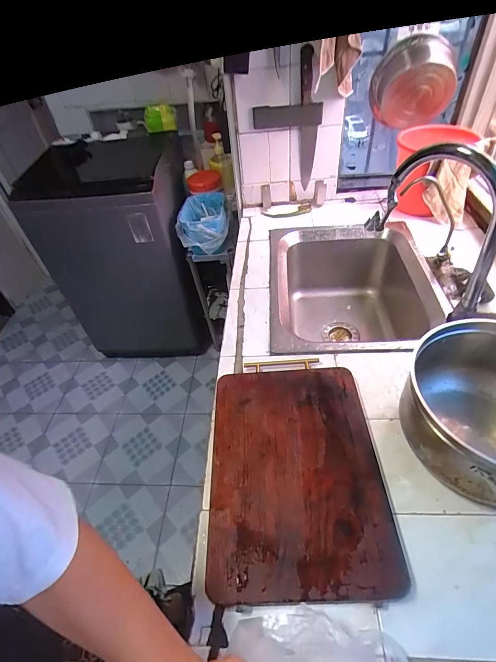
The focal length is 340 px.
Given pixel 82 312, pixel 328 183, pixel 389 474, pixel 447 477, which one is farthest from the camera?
pixel 82 312

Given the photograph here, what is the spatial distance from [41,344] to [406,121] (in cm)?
180.7

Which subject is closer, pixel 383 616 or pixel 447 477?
pixel 383 616

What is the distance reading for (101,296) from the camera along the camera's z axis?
61.01 inches

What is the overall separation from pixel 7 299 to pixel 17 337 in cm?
25.6

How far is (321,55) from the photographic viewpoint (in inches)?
31.41

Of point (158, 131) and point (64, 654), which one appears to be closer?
point (64, 654)

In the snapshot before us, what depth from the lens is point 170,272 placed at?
1.375m

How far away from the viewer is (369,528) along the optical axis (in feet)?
1.500

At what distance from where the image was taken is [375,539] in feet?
1.473

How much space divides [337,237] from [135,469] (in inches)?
42.70

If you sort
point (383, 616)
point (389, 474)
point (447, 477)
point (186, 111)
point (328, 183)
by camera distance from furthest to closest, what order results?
1. point (186, 111)
2. point (328, 183)
3. point (389, 474)
4. point (447, 477)
5. point (383, 616)

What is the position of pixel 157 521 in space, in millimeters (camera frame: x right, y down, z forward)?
(-305, 645, 1164)

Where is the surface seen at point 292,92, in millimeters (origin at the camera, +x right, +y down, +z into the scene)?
(121, -646, 932)

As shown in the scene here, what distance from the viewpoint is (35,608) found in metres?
0.291

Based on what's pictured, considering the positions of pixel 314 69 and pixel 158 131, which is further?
pixel 158 131

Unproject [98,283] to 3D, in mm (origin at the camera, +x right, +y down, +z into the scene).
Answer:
(-656, -208, 1504)

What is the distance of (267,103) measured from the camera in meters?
0.924

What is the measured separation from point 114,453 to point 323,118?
52.97 inches

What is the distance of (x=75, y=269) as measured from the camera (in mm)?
1464

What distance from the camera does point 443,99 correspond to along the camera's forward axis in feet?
3.224

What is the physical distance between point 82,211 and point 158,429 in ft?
2.812

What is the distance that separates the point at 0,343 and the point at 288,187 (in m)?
1.687
